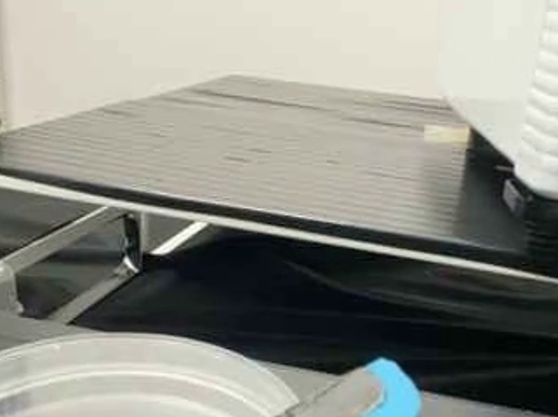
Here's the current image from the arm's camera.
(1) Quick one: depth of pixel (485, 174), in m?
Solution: Pixel (485, 174) appears at a camera distance of 0.541 m.
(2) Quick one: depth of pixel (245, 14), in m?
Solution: Pixel (245, 14) appears at a camera distance of 1.062 m.
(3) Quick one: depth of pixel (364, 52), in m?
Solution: Pixel (364, 52) appears at a camera distance of 1.033 m.
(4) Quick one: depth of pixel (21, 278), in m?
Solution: Pixel (21, 278) appears at a camera distance of 0.706 m.
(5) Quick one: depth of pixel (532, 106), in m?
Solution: Pixel (532, 106) appears at a camera distance of 0.323 m.
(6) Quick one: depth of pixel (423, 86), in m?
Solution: Pixel (423, 86) appears at a camera distance of 1.027 m.
